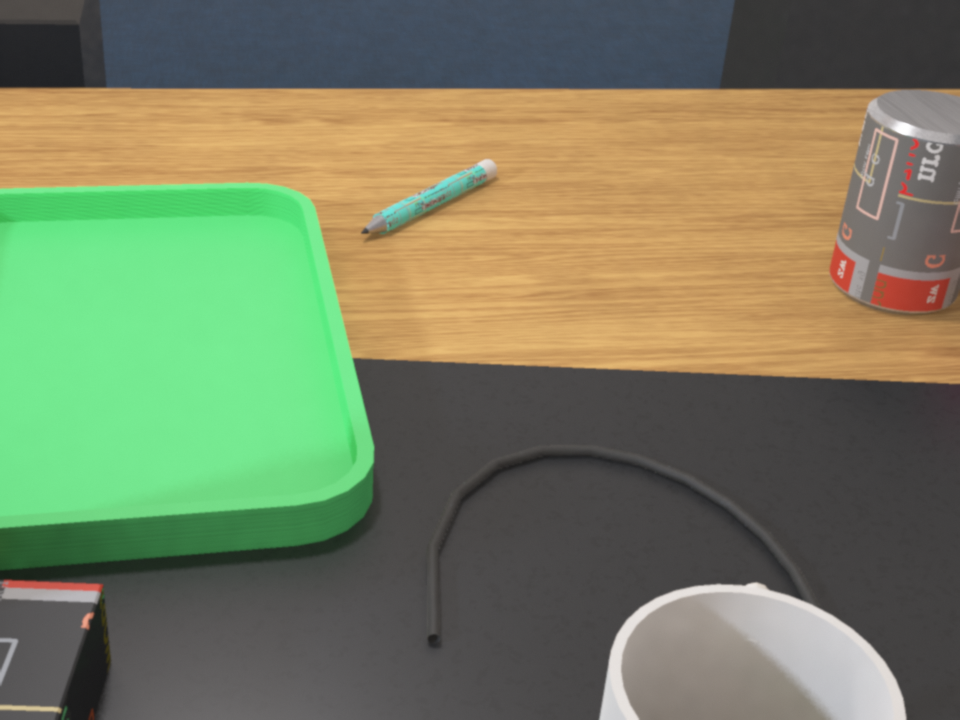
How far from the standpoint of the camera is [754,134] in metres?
0.971

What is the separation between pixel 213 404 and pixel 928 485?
334 millimetres

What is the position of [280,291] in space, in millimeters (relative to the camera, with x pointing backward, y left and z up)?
(-713, 108, 37)

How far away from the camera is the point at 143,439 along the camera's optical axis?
1.934 feet

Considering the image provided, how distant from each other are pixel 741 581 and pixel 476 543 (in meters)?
0.110

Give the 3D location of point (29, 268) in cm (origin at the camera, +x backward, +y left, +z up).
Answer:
(-71.5, 24.5, 5.0)

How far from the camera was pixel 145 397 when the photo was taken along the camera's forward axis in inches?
24.32

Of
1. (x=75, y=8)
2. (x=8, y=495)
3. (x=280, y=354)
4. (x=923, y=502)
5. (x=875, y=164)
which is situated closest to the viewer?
(x=8, y=495)

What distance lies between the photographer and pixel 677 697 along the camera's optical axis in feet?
1.289

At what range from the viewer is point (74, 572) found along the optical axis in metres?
0.517

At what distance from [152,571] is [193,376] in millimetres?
138

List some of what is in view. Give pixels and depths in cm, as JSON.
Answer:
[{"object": "marker", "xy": [431, 198], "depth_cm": 81.3}]

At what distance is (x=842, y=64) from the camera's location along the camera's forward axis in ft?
8.350

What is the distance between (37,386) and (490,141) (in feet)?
1.343

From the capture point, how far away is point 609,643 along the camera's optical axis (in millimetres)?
504

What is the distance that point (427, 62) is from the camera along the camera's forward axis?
317.5cm

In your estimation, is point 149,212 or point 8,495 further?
point 149,212

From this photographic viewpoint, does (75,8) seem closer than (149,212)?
No
